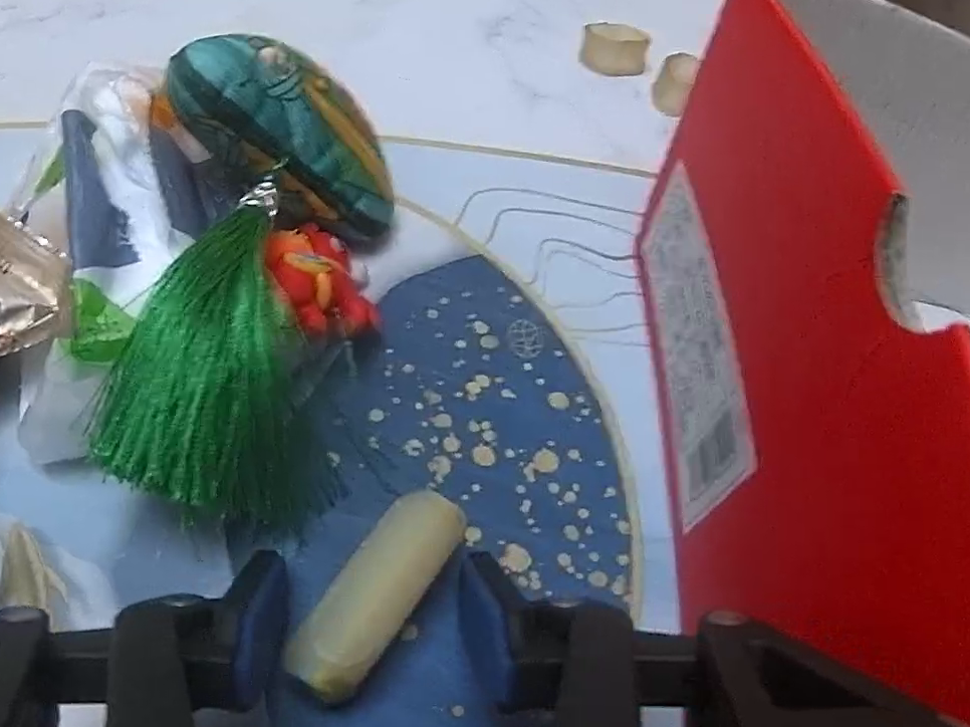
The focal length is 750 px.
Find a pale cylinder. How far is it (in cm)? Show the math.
Pixel: (379, 593)
Edge pixels: (343, 569), (408, 615)
Size in the image = √((408 - 343)² + (615 - 569)²) = 80 px
Actual size ≈ 1.6 cm
Depth = focal length × actual size / size in the image = 750 × 1.6 / 80 = 15.0 cm
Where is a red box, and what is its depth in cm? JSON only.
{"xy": [845, 413], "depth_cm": 11.0}
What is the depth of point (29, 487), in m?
0.176
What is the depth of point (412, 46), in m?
0.294
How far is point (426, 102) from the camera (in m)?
0.272
